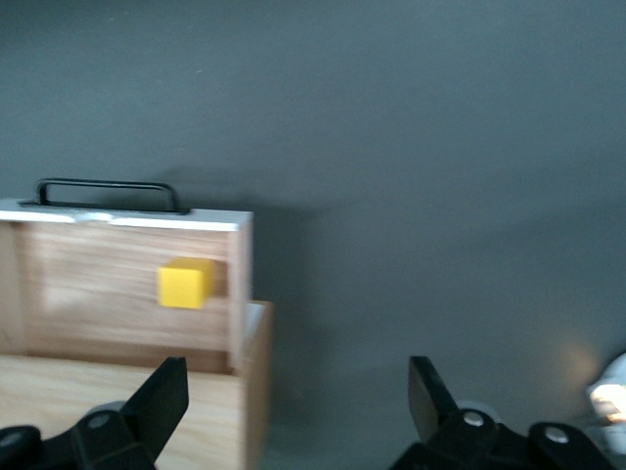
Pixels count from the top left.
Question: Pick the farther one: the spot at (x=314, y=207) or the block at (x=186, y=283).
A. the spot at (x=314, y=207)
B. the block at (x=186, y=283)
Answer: A

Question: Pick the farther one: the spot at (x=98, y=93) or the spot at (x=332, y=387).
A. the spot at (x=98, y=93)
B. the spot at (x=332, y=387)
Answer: B

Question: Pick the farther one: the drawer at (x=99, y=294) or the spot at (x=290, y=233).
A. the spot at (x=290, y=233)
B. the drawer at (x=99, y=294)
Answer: A

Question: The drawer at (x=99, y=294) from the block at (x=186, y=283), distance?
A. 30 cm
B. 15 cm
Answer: B

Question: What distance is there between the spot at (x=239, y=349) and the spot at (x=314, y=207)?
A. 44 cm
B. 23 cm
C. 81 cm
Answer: B

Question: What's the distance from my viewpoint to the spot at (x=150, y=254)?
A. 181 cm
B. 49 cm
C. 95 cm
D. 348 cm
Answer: B

